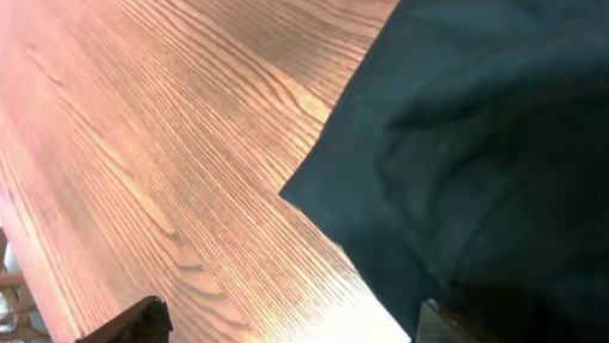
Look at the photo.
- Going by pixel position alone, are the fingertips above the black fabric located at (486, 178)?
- No.
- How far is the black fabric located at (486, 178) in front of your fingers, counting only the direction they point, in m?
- About 0.083 meters.
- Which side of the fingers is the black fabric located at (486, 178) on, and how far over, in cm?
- 8.4 centimeters right.
